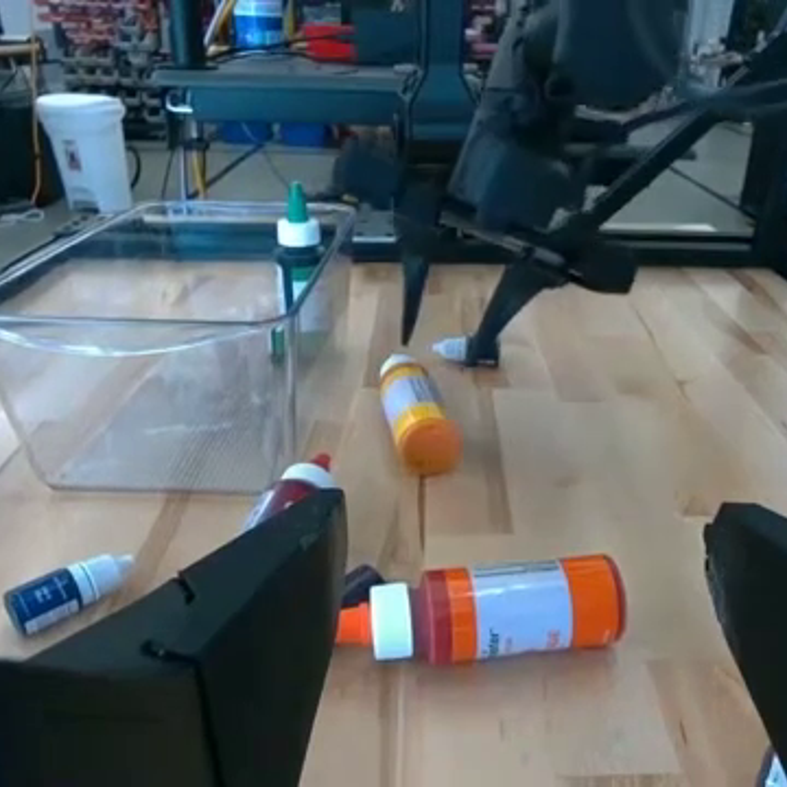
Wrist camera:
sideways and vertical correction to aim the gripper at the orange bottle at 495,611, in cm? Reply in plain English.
About 0 centimetres to the left and 11 centimetres down.

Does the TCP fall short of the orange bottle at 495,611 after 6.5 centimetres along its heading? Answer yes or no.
yes

